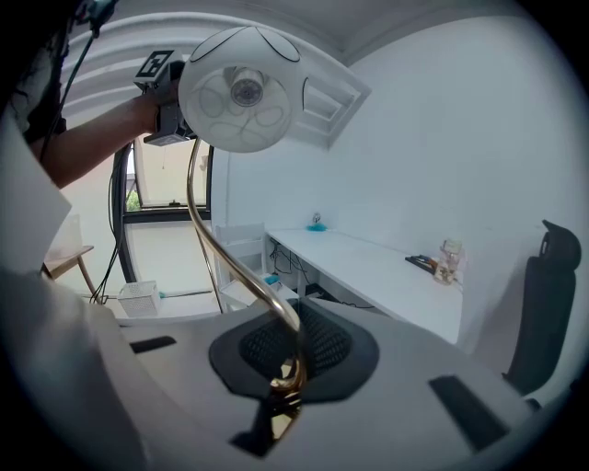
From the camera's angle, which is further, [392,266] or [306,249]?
[306,249]

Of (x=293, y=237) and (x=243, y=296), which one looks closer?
(x=243, y=296)

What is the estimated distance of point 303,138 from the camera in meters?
1.140

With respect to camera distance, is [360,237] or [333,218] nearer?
[360,237]

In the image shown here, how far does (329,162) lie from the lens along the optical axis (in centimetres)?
129.5

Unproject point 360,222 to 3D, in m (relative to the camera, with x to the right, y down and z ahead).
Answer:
(0.500, -0.085, 1.036)

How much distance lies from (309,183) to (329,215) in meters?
0.368

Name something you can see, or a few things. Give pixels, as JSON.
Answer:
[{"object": "globe shade", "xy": [238, 93]}, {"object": "brass stem", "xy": [221, 254]}]

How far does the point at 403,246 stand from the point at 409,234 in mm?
91

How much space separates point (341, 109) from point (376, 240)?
126.6 cm

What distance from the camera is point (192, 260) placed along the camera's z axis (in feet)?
3.831

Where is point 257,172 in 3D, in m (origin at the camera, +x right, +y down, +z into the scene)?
(-0.312, -0.476, 1.020)

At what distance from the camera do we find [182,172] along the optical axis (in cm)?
114.8

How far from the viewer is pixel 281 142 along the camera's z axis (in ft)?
3.458

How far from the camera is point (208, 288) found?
4.157ft

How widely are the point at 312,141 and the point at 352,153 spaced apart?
415 mm

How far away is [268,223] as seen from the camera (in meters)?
1.148

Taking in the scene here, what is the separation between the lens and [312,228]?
128.5 centimetres
